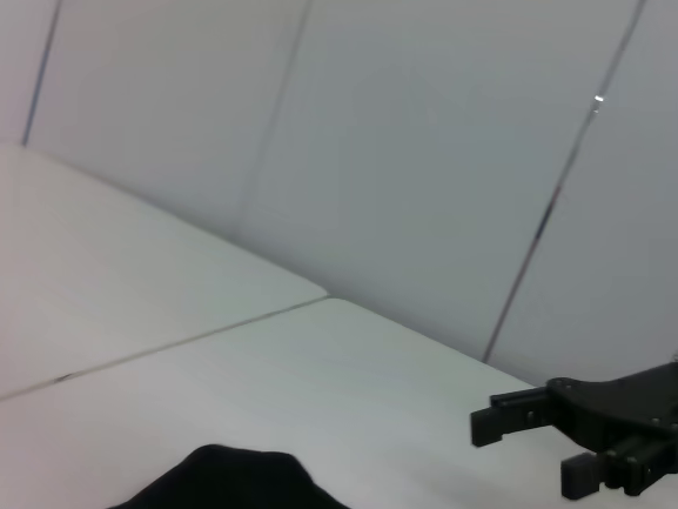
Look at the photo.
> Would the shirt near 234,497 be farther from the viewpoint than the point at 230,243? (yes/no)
no
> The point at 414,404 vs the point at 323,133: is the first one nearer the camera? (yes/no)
yes
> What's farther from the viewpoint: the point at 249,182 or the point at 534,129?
the point at 249,182
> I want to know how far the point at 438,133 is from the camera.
86.4 centimeters
